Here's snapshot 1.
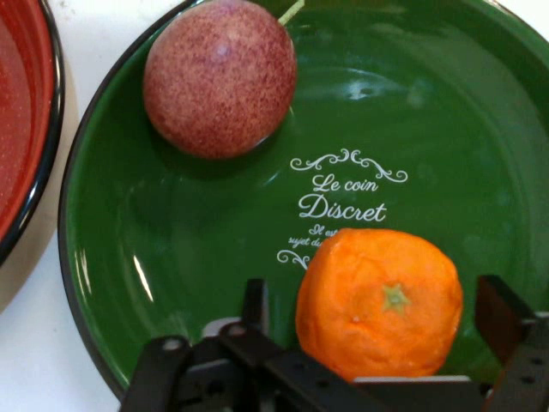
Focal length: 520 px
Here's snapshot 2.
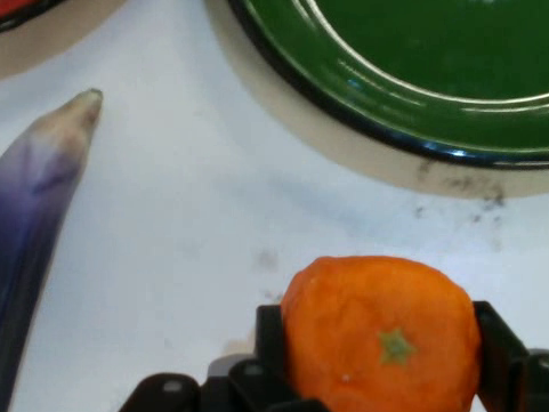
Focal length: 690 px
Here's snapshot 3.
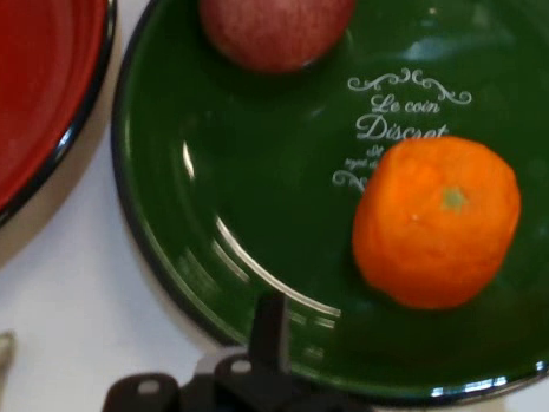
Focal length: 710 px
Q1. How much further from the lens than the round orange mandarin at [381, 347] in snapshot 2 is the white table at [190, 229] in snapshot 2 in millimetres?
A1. 118 mm

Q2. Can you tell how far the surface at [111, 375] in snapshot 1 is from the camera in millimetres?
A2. 194 mm

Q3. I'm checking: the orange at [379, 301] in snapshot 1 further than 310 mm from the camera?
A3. nope

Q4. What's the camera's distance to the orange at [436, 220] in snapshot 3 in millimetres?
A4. 242 mm

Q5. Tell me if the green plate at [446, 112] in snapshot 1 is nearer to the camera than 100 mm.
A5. nope

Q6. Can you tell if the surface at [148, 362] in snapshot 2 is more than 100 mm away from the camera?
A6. yep

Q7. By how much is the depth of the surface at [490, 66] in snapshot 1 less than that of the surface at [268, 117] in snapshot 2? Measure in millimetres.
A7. 48 mm

